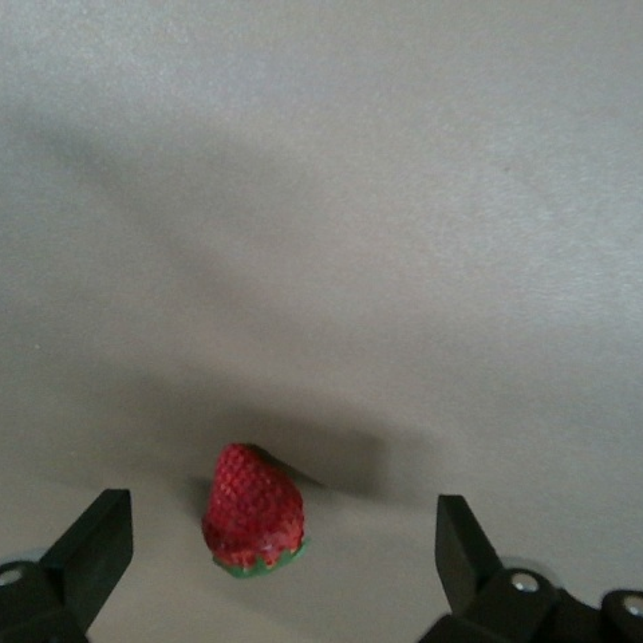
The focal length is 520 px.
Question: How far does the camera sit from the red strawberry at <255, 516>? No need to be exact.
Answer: It's 15cm away.

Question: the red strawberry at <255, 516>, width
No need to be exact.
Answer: 3cm

